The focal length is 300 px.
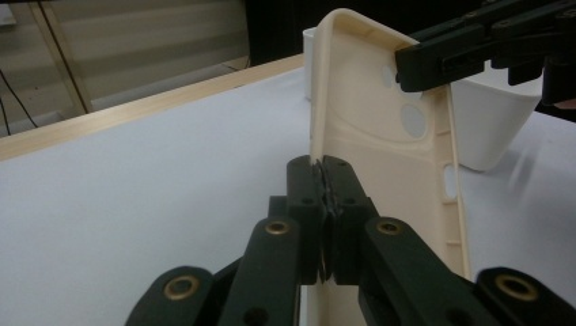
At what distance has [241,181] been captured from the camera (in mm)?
297

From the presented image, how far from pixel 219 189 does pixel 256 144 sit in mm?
84

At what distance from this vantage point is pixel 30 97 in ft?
3.83

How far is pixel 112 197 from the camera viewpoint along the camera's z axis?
272mm

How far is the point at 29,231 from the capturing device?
0.782ft

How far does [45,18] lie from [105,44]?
8.31 inches

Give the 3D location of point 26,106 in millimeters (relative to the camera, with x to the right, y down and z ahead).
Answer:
(-1049, -228, 1173)

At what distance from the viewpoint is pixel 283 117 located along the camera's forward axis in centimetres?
40.2

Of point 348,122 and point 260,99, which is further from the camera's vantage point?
point 260,99

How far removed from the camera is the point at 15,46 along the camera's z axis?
3.517 ft

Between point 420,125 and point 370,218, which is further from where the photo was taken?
point 420,125

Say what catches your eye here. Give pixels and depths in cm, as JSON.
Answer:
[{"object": "case", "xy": [386, 163], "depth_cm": 16.6}]

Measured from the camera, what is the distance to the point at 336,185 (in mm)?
87

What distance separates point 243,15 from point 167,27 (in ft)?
1.55

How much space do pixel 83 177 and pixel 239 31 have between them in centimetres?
165.5

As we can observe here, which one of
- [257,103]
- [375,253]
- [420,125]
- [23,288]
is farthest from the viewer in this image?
[257,103]

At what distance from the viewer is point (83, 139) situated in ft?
1.12

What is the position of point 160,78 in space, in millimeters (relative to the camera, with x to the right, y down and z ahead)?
(-663, -444, 1530)
